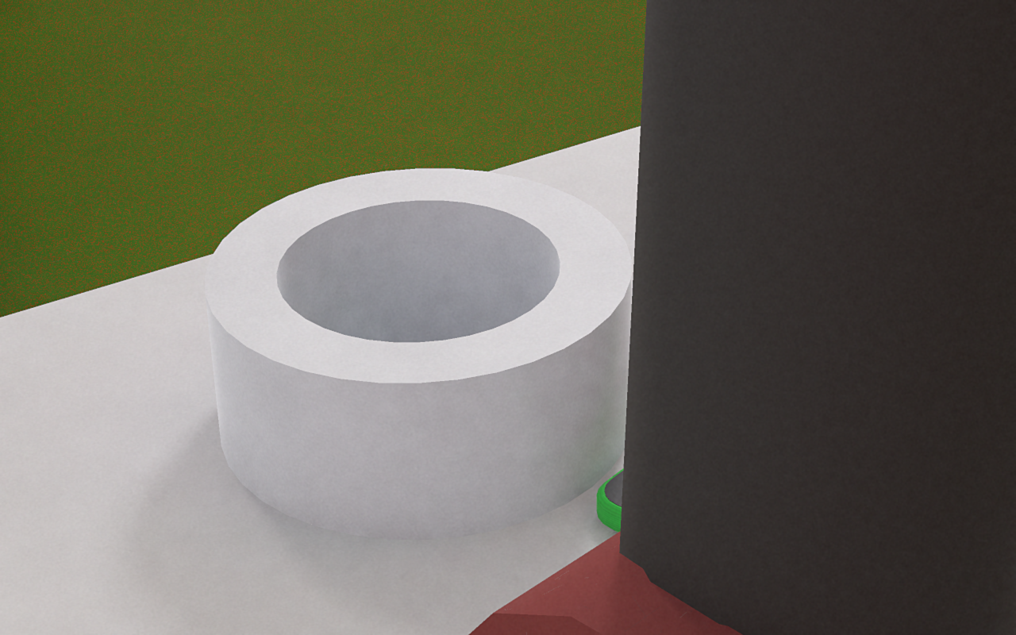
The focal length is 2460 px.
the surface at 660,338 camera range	13.7 inches
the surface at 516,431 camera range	24.6 inches
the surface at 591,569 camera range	15.0 inches
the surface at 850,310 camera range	12.8 inches
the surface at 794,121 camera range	12.3 inches
